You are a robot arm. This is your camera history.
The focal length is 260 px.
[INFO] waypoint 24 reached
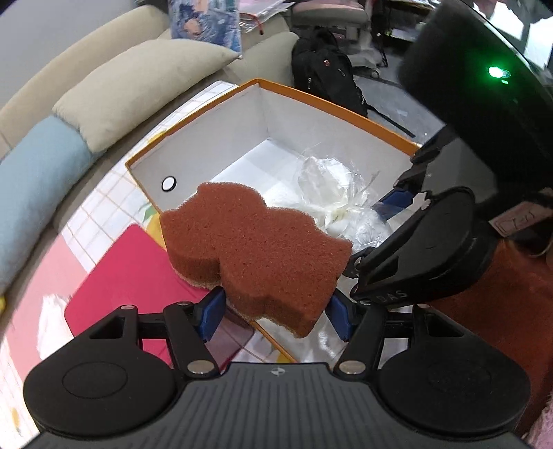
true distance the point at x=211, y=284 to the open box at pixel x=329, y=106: 22.8cm
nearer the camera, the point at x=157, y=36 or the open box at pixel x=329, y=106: the open box at pixel x=329, y=106
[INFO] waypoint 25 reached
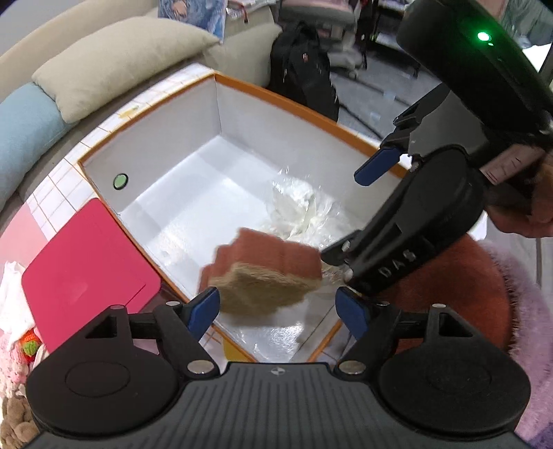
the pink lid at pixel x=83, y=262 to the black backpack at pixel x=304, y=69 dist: 84.0cm
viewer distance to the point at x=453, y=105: 11.3cm
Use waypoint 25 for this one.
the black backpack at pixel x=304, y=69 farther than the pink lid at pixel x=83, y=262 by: 58.5cm
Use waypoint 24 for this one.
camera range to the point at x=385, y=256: 12.1cm
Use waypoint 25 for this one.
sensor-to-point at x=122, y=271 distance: 14.7cm
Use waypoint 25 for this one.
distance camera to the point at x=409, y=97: 119.2cm
